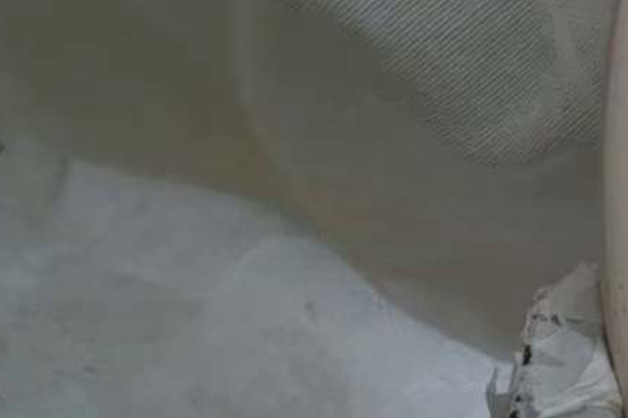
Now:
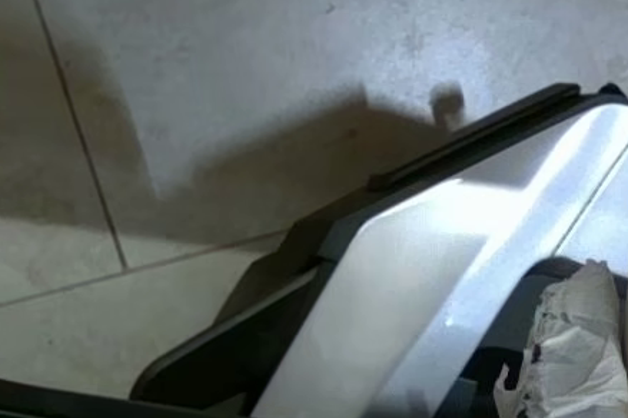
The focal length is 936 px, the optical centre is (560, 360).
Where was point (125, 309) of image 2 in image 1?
out of view
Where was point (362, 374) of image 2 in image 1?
out of view
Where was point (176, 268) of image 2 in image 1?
out of view
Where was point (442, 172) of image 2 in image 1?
out of view
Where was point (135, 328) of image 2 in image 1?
out of view
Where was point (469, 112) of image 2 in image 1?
out of view
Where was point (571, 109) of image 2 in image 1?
out of view
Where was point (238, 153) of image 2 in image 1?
out of view
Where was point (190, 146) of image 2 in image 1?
out of view
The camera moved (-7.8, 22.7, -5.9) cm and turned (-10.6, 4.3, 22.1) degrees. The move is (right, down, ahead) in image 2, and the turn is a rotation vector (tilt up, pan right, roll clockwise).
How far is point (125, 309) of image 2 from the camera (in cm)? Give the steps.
Match in image 1: out of view, so can't triangulate
Depth: about 63.5 cm
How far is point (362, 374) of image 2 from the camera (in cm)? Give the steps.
Match in image 1: out of view, so can't triangulate
Depth: about 47.4 cm
